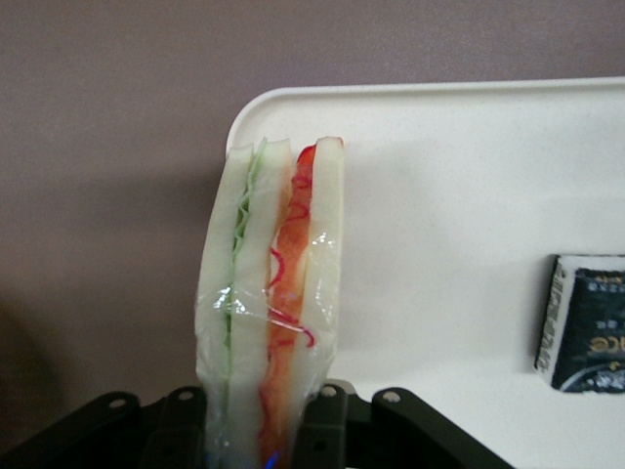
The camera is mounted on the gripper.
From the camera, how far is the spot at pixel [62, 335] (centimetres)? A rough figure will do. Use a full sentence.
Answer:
The camera sees the spot at pixel [62, 335] at a depth of 25 cm.
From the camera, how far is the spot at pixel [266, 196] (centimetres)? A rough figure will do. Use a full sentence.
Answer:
The camera sees the spot at pixel [266, 196] at a depth of 15 cm.
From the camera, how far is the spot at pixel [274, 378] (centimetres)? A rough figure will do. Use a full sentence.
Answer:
The camera sees the spot at pixel [274, 378] at a depth of 12 cm.
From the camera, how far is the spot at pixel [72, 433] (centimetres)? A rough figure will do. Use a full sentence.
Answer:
The camera sees the spot at pixel [72, 433] at a depth of 10 cm.
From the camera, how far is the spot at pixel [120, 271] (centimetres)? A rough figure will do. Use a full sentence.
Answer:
The camera sees the spot at pixel [120, 271] at a depth of 24 cm.
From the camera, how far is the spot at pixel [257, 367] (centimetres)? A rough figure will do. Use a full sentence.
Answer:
The camera sees the spot at pixel [257, 367] at a depth of 12 cm.
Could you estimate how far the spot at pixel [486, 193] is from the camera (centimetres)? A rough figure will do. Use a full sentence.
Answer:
The camera is separated from the spot at pixel [486, 193] by 21 cm.
